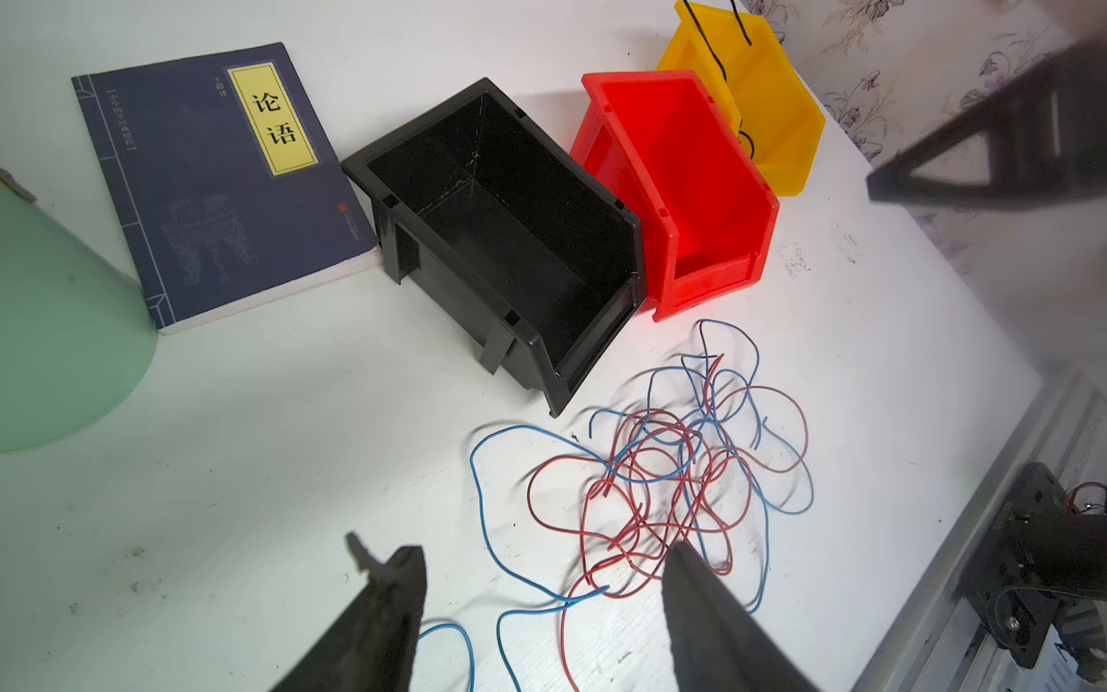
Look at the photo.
- If the robot shifts sideways to the camera's left, does it go away from or toward the dark blue book?
- toward
- Mirror this picture across its vertical midline: is the dark blue book now right or left of centre?
- right
